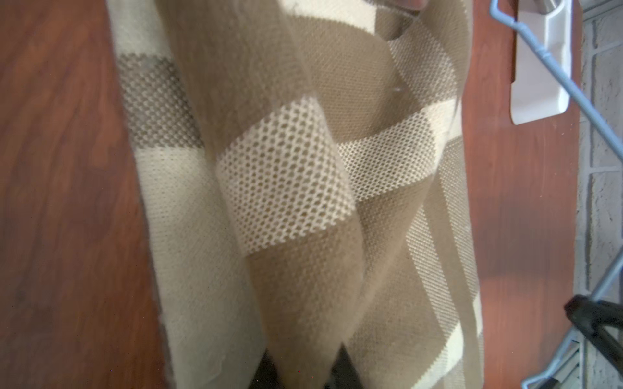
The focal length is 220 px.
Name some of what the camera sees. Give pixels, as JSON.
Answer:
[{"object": "scarf", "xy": [287, 174]}]

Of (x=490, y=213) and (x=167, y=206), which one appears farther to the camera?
(x=490, y=213)

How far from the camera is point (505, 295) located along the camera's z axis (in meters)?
0.272

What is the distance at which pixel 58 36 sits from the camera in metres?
0.074

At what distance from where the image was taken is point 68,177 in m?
0.076

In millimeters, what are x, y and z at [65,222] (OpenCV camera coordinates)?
(-84, 7, 75)

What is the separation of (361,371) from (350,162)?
9.3 cm

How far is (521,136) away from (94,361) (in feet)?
1.480

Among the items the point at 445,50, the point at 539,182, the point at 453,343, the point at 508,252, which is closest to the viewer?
the point at 445,50

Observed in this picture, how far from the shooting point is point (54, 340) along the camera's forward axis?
0.074 m

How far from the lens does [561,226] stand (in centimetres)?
40.5

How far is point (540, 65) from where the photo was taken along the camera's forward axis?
10.09 inches

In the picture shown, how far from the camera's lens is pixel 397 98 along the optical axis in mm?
109

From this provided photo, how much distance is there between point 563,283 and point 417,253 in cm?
53.1

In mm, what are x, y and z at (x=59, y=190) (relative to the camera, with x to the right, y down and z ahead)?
(-85, -4, 75)

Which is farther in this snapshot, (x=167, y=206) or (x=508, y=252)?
(x=508, y=252)

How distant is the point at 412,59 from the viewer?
0.113 m

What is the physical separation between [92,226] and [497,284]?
0.364 meters
